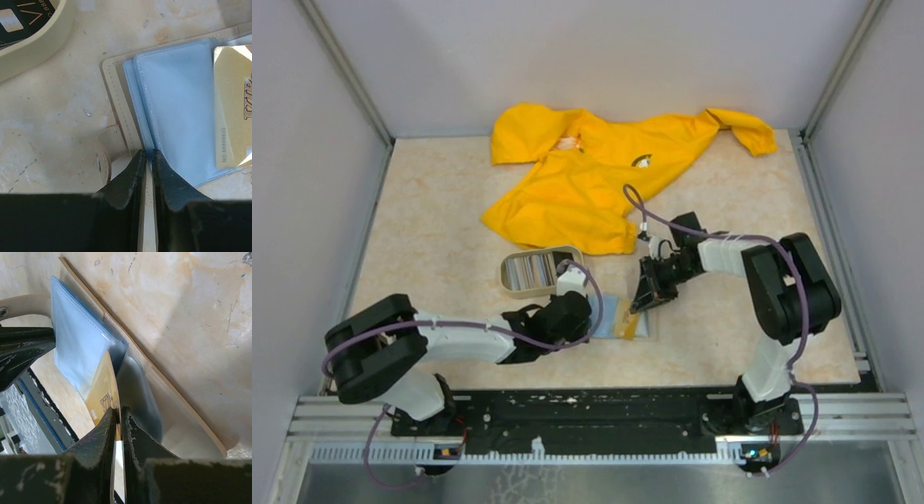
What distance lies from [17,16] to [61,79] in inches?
1.62

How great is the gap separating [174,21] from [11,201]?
0.153m

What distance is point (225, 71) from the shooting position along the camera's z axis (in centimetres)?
14.7

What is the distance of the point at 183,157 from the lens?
0.495ft

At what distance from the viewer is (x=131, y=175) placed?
101mm

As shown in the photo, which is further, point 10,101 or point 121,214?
point 10,101

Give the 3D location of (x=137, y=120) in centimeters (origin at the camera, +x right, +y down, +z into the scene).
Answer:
(0.8, -0.4, 15.0)

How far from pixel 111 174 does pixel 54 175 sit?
3.6 centimetres

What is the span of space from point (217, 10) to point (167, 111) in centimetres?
8.5

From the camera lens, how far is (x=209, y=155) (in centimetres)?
15.4

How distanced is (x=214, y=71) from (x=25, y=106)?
0.405 feet

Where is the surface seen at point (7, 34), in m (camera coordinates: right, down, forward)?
(-0.055, -0.043, 0.111)

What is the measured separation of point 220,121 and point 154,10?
0.291ft

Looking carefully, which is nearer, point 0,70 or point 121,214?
point 121,214

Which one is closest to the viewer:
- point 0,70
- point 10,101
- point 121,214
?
point 121,214

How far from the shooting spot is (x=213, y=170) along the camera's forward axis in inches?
6.17

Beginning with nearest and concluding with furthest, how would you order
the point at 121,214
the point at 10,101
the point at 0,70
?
the point at 121,214 → the point at 0,70 → the point at 10,101

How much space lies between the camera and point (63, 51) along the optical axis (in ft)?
0.477

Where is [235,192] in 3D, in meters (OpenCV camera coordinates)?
(0.085, 0.051, 0.166)

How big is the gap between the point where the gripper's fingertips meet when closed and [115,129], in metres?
0.028

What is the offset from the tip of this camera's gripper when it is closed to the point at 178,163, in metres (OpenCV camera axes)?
(0.020, 0.006, 0.002)

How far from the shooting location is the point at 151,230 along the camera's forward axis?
0.165 m

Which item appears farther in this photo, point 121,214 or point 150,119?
point 150,119

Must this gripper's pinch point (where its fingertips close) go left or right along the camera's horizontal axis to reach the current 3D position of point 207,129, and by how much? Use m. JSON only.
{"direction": "right", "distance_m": 0.041}

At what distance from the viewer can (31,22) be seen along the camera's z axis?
119 millimetres

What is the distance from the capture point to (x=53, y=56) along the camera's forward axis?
145 millimetres

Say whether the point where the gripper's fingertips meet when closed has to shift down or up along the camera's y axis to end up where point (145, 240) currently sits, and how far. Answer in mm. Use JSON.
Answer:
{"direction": "down", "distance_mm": 64}
